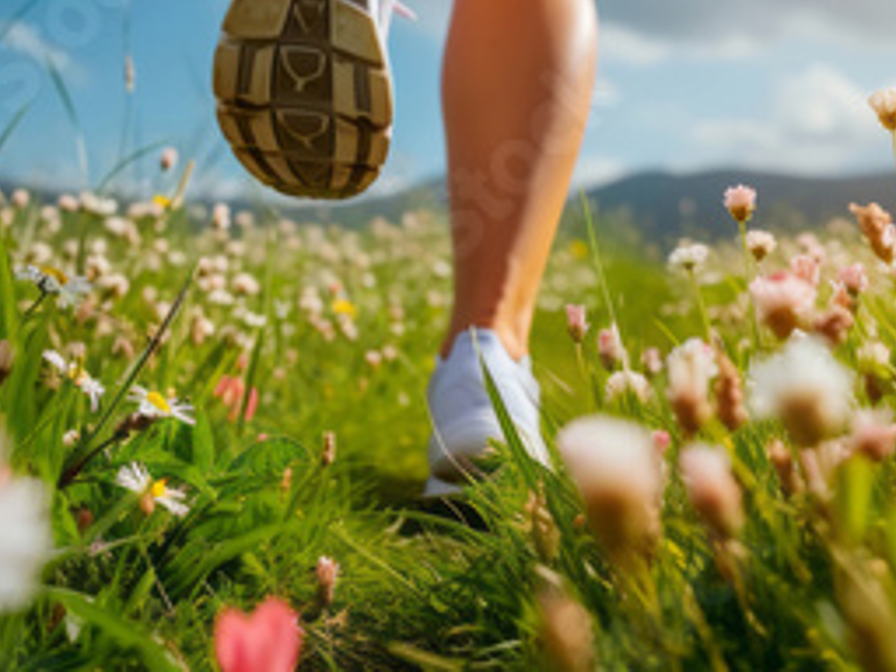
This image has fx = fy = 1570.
Tell me if the white flower at (803,390) would slide into a 30 millimetres opening without touching the sides. True or false?
=> True
